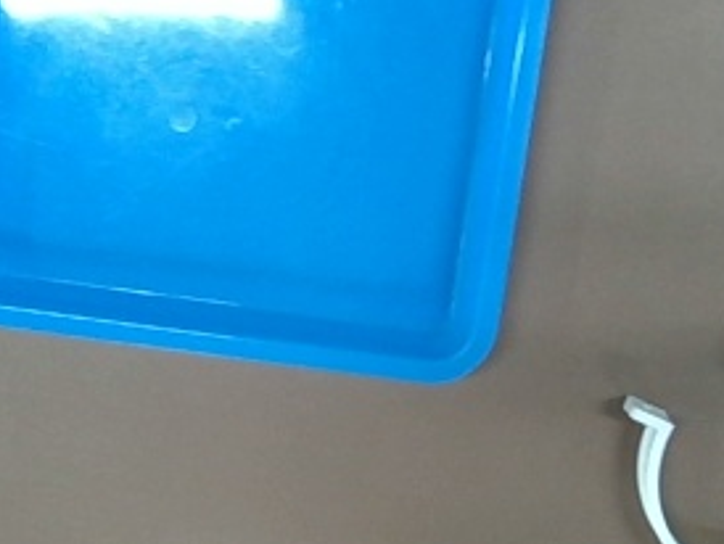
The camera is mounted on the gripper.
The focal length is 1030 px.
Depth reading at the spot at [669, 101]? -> 59.1 cm.
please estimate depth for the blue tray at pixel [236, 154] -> 59.6 cm.
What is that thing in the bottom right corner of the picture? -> It's a thin, curved white piece with a small bent end, only partly in view.
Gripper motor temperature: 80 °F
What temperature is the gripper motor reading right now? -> The gripper motor is reading 80 °F.
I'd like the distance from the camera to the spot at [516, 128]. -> 57.0 cm.
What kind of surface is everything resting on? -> A plain brownish-grey surface.
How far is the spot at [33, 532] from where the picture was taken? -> 64.1 cm.
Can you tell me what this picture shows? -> It shows the corner of a shiny blue plastic tray on a brownish-grey surface, with a curved white piece partly visible nearby.
